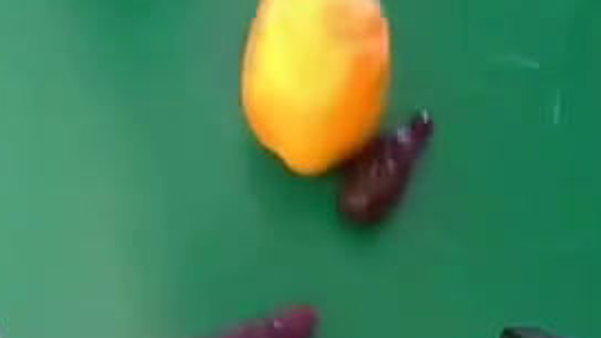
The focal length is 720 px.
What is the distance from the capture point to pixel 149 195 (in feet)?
0.912

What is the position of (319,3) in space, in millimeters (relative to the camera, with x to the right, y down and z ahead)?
(5, -58, 266)

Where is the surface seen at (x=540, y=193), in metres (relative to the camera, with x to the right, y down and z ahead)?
(0.090, 0.010, 0.289)

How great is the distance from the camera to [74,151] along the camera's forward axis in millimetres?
287

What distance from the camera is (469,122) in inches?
12.03

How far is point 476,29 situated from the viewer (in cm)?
33.2

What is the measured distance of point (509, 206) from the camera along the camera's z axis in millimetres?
285

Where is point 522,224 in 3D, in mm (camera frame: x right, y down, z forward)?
(81, 22, 282)

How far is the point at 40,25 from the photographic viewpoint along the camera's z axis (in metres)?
0.322

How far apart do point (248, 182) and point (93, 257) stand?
0.067 m

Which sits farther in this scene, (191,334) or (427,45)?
(427,45)

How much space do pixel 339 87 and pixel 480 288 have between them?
0.290 feet

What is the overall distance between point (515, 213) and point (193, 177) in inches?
4.86

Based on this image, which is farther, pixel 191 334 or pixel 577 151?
pixel 577 151

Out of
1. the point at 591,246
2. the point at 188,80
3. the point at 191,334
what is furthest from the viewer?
the point at 188,80

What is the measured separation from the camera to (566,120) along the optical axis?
0.309 meters

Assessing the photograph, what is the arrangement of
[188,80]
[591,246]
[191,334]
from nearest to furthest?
1. [191,334]
2. [591,246]
3. [188,80]

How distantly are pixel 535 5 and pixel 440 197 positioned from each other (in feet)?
0.363

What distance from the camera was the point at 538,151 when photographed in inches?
11.79

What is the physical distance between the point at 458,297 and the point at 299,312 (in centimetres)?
6.0

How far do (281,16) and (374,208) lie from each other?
0.257 feet

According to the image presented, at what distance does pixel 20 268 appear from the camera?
258 millimetres

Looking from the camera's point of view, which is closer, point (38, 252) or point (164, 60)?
point (38, 252)
